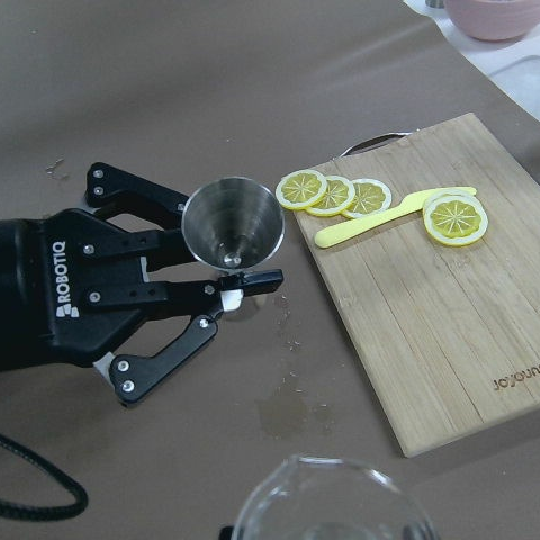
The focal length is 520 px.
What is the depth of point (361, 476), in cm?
39.1
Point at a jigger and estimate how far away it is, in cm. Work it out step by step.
Pixel: (232, 218)
Opposite edges: (188, 246), (277, 201)
Size in the image = √((277 − 188)² + (246 − 201)²) = 100 px
Physical size ≈ 4.8 cm
Depth = focal length × physical size ÷ size in the image = 520 × 4.8 ÷ 100 = 25.0 cm
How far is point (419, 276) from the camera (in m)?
0.48
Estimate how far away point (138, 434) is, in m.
0.45
